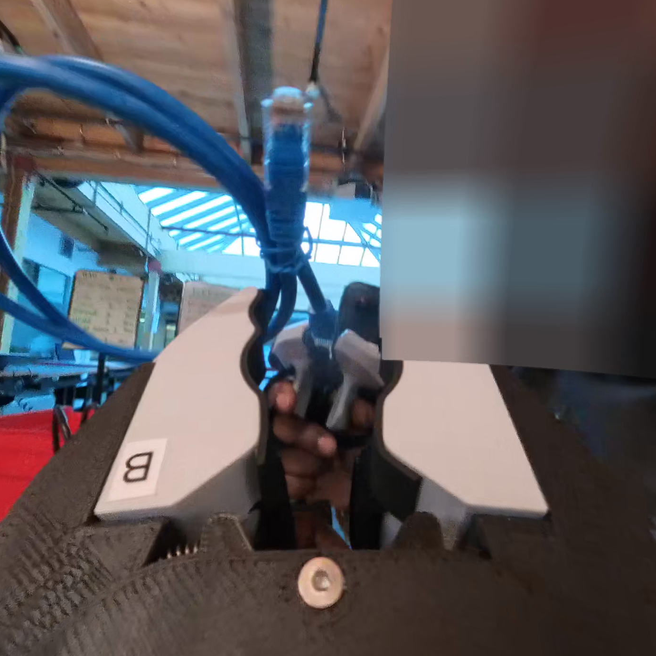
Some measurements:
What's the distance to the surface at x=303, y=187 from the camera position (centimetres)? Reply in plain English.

Along the camera's viewing axis, the surface at x=303, y=187 is 9.9 centimetres out.

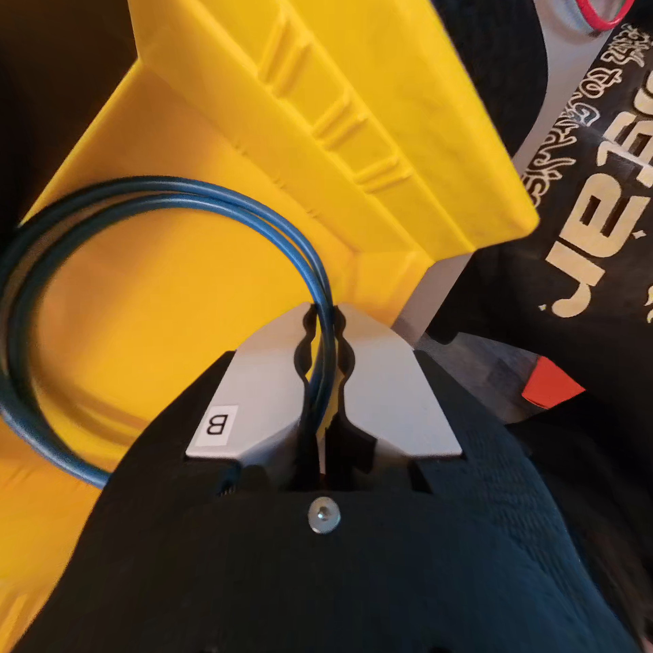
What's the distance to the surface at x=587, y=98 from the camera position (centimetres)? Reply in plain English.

Along the camera's viewing axis, the surface at x=587, y=98 is 26.2 centimetres out.

